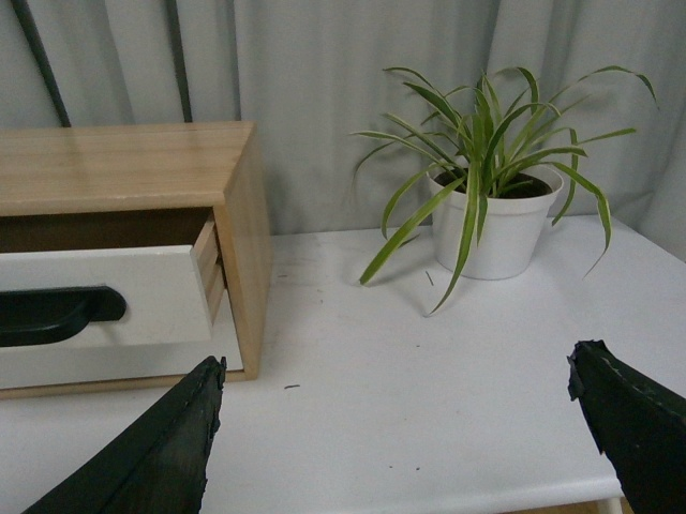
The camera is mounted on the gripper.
**Give me the range from the camera to the plant pot located at (515, 241).**
22.7 inches

**Work out how far the spot at pixel (286, 267) is from the plant pot located at (515, 241).**
13.1 inches

**is the spot at pixel (348, 78) further away than 30 inches from cam
(yes/no)**
no

